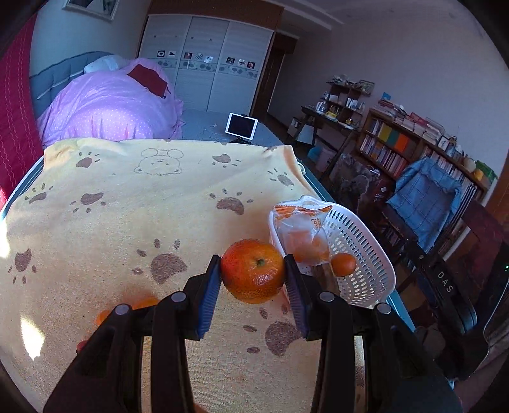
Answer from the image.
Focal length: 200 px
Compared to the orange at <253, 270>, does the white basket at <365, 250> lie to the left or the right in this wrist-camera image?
right

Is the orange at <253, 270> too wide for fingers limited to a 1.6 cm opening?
Yes

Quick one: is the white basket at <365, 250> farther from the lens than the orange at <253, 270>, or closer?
farther

